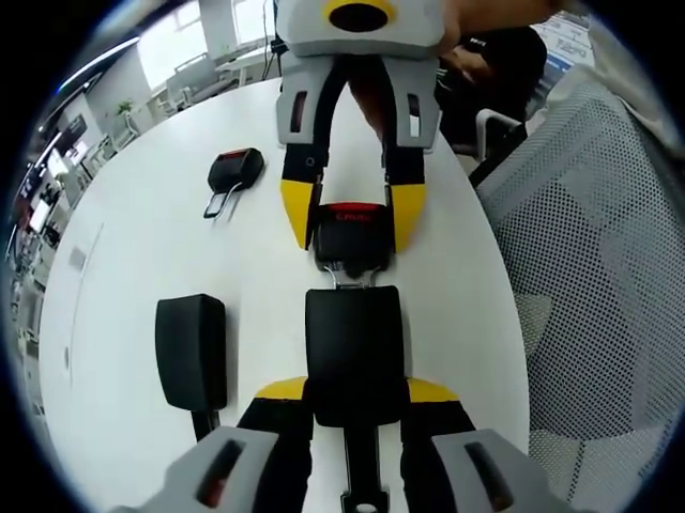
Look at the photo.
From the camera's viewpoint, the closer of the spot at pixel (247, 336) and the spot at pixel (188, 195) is the spot at pixel (247, 336).
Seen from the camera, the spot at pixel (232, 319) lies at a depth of 0.137 meters.
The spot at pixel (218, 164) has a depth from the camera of 0.180 meters.
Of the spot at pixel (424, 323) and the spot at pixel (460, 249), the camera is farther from the spot at pixel (460, 249).
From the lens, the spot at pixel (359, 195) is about 0.186 meters away.
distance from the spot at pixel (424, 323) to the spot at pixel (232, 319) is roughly 0.128 meters
